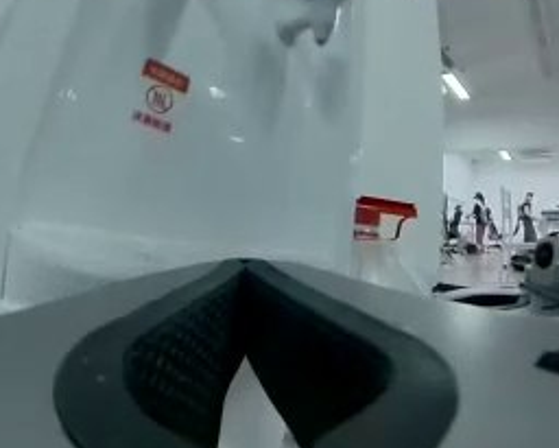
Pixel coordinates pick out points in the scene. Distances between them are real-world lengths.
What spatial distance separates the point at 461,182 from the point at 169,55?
24.668ft

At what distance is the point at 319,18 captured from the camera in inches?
9.01

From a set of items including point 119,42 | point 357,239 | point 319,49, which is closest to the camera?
point 119,42

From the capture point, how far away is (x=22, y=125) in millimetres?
116

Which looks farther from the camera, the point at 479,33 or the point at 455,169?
the point at 455,169

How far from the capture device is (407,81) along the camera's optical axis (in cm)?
103.8

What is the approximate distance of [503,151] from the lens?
611.3cm

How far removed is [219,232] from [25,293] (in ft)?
0.436

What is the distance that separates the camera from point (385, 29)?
0.910 metres

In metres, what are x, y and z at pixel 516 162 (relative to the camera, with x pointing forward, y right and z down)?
(5.999, 4.768, -0.901)

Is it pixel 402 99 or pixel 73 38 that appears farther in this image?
pixel 402 99

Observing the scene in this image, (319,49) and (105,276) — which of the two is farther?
(319,49)

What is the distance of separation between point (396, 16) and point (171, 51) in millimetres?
1090

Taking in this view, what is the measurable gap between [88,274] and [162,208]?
78mm

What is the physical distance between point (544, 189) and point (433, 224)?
6.296m

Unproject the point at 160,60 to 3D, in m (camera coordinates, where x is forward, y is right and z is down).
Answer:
(0.182, -0.076, -0.101)

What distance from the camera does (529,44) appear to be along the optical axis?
385.5 centimetres

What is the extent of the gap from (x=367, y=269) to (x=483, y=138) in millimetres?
7092

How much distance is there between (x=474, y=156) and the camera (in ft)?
21.363

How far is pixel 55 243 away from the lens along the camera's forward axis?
128 millimetres

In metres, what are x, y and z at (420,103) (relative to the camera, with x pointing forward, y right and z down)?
(1.127, 0.531, -0.411)

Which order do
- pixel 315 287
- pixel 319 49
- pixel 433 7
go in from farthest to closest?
pixel 433 7
pixel 319 49
pixel 315 287

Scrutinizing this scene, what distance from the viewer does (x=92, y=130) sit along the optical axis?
162 mm
